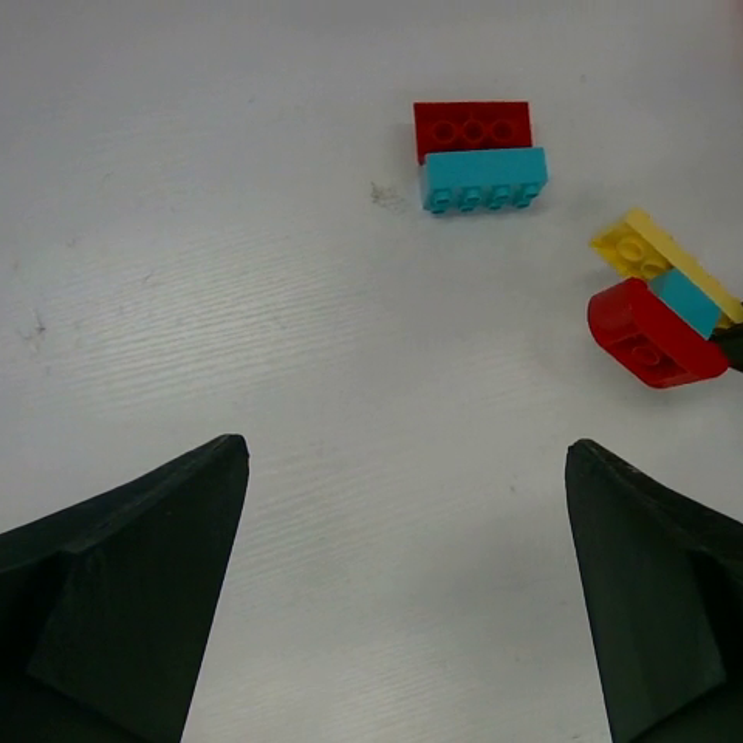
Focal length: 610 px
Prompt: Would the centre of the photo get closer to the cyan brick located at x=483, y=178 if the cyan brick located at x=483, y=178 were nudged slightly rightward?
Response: no

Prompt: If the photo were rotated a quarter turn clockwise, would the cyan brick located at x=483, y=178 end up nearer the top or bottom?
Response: bottom

